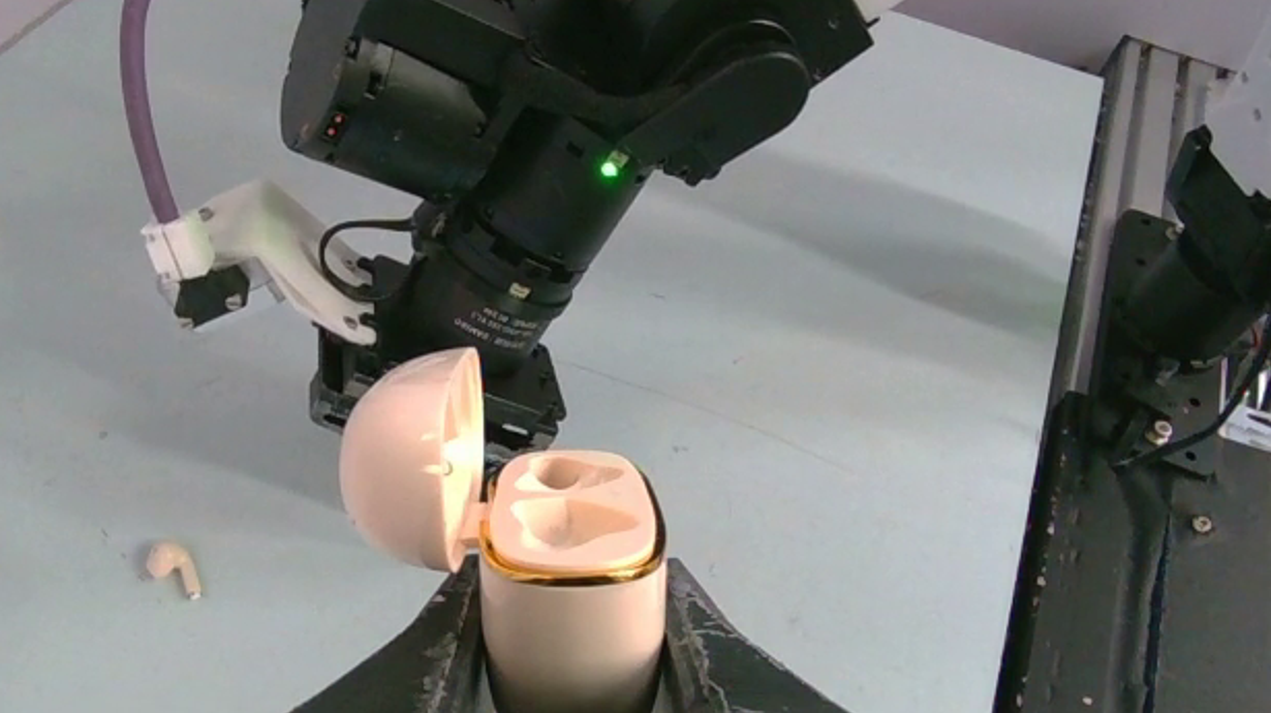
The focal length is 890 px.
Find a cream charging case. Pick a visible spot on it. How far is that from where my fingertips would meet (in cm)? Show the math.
Where the fingertips would meet: pixel (581, 580), depth ≈ 14.9 cm
Cream charging case: pixel (563, 528), depth ≈ 10.6 cm
Ahead = object depth − fingertip depth = 10.6 − 14.9 = -4.3 cm
Right of the fingertips ≈ -0.2 cm
Down from the fingertips ≈ -1.2 cm
Total distance = √(ahead² + right² + down²) = √((-4.3)² + (-0.2)² + (-1.2)²) = 4.5 cm
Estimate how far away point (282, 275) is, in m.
0.310
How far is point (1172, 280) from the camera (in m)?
0.491
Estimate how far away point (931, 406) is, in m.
0.502
